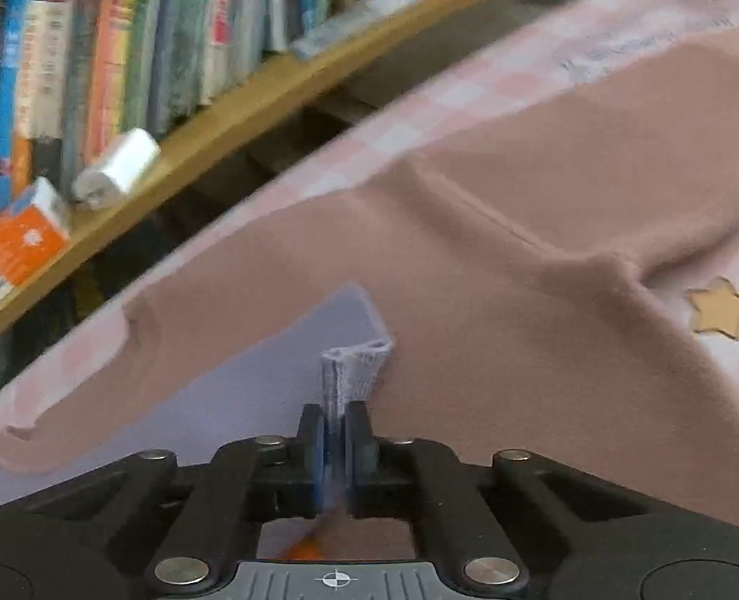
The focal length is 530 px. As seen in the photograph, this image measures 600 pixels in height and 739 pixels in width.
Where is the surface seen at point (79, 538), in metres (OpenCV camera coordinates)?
(-0.040, 0.034, 0.061)

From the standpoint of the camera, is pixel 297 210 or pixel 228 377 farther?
pixel 297 210

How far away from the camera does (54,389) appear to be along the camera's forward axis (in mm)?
283

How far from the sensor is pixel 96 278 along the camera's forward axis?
0.48 metres

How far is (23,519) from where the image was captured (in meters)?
0.06

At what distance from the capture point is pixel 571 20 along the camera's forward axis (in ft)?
1.06

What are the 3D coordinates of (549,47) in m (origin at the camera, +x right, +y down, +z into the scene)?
(0.122, -0.166, 0.309)

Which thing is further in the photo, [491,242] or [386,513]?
[491,242]

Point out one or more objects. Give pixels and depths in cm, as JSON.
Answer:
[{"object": "low wooden bookshelf", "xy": [210, 126], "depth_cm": 34.3}]

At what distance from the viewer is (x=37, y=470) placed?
225 mm

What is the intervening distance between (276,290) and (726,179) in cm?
19.8

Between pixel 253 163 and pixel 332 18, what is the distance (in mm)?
210

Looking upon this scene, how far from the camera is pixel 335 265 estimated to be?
22.6 centimetres

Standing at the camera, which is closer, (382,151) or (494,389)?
(494,389)

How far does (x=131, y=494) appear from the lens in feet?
0.25

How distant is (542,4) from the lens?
0.52 meters

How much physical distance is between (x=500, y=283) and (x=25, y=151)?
0.35 metres

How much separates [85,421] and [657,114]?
1.061 feet
